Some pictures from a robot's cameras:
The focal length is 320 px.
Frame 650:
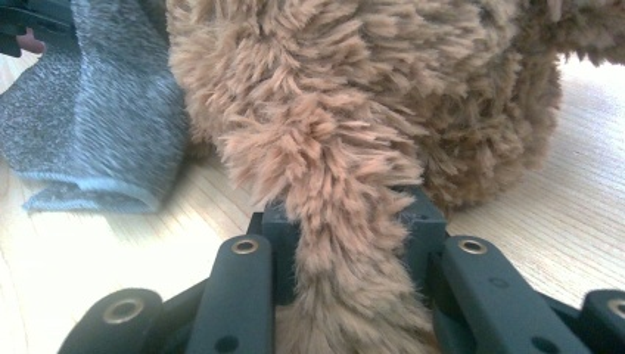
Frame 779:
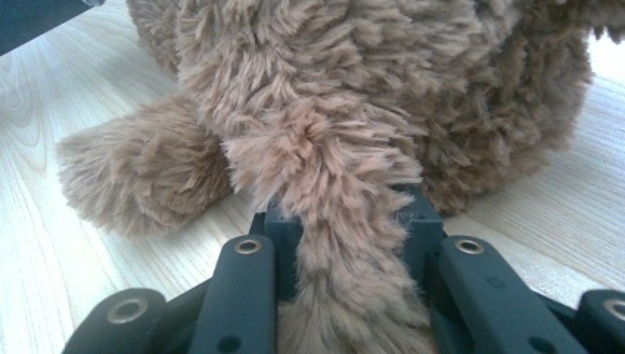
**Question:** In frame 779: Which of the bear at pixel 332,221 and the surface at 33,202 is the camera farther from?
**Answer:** surface at 33,202

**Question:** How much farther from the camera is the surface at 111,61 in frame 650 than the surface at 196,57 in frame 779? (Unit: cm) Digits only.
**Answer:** 7.3

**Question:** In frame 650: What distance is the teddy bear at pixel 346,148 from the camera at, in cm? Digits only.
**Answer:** 7.4

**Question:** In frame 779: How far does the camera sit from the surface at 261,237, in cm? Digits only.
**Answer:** 7.5

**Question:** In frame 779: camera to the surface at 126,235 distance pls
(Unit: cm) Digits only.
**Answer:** 14.0

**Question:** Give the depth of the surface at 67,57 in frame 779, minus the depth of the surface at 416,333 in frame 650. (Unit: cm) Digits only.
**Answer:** 26.1

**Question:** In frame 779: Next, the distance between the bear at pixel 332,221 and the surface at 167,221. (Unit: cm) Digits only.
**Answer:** 10.2

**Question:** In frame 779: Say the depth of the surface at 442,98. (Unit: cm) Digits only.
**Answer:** 8.2

